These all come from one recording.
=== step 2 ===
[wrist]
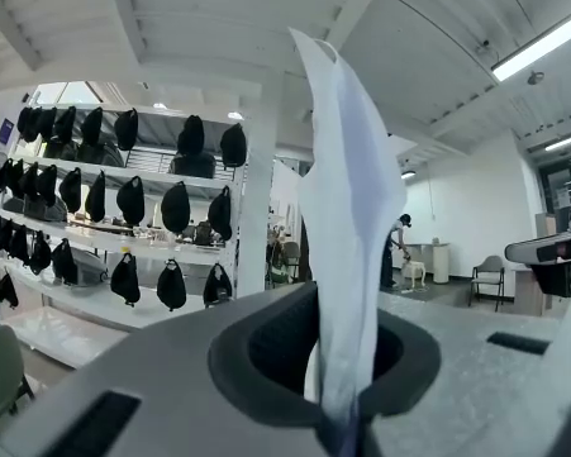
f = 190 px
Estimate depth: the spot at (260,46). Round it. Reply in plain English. It's about 1.3 m away.
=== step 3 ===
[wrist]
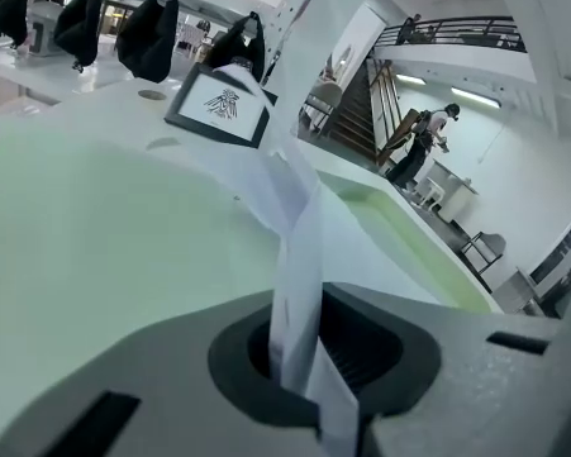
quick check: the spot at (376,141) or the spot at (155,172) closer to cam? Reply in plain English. It looks like the spot at (155,172) is nearer.
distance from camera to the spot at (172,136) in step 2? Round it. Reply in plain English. Looks like 1.3 m.
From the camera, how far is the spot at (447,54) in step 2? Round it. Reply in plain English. The spot at (447,54) in step 2 sits about 0.9 m away.
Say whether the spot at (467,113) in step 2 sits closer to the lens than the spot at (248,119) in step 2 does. no
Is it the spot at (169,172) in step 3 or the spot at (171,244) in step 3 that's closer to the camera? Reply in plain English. That's the spot at (171,244) in step 3.
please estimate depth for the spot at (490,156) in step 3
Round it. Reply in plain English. The camera is 2.0 m from the spot at (490,156) in step 3.
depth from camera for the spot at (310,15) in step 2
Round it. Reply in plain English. Depth: 0.9 m.
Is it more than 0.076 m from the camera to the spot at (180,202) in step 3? yes
